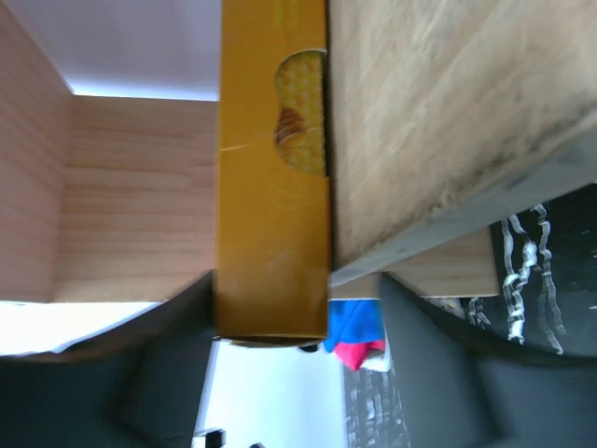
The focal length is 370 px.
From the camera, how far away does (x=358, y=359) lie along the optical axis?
16.81 inches

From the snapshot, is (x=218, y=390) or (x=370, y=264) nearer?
(x=370, y=264)

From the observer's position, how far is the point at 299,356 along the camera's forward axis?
1041 millimetres

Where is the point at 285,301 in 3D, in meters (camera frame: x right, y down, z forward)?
(-0.006, 0.025, 0.124)

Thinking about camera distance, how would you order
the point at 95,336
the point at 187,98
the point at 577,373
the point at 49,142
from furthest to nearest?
the point at 187,98, the point at 49,142, the point at 95,336, the point at 577,373

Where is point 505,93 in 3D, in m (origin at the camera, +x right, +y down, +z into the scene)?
(0.025, -0.017, 0.045)

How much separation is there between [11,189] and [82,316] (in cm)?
87.5

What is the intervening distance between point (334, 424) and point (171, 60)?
3.262 feet

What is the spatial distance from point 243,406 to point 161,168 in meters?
0.845

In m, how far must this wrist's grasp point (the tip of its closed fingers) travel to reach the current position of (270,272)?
0.026

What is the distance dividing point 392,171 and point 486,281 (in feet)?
1.096

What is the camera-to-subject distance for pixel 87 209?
1.076ft

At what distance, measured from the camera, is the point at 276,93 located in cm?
13.0

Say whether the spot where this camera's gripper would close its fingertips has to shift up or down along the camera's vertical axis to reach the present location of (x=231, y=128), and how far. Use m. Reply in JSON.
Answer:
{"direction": "up", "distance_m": 0.056}

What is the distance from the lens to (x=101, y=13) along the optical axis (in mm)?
269

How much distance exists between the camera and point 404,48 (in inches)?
2.83

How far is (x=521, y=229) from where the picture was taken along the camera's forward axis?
0.329 meters

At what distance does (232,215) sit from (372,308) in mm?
311

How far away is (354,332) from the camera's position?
1.385 ft

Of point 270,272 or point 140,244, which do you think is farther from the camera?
point 140,244

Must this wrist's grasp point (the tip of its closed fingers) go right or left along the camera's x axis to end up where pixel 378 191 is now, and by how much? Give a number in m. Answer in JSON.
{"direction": "right", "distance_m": 0.020}

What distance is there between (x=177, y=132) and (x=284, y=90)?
25.9 centimetres

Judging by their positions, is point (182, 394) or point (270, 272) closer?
point (182, 394)

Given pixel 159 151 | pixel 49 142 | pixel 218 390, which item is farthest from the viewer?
pixel 218 390

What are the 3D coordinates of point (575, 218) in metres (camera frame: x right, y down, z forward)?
(0.207, -0.007, 0.274)

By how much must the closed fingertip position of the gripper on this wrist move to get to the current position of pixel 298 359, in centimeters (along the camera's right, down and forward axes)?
(-1.0, 35.6, 88.9)

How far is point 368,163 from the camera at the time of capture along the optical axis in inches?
3.64
